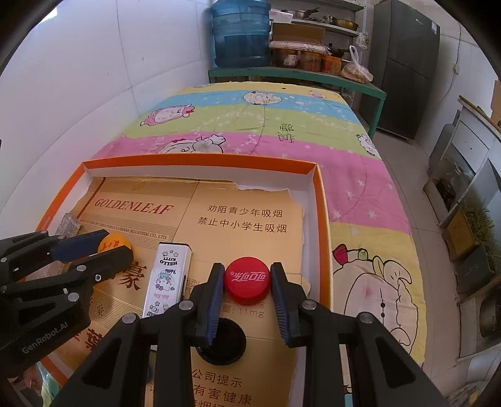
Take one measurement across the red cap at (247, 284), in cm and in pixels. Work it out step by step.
True size ≈ 3.1 cm
Opposite edges: (247, 256), (247, 305)
Size in pixels = 305 − 256 = 49 px
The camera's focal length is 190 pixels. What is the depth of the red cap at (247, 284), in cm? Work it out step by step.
Distance = focal length × true size ÷ size in pixels = 190 × 3.1 ÷ 49 = 12.0 cm
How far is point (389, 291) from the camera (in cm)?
11.6
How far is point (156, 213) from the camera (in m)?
0.166
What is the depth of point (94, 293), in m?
0.115
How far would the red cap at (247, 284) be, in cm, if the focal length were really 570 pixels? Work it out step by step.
Distance = focal length × true size ÷ size in pixels = 570 × 3.1 ÷ 49 = 36.1 cm
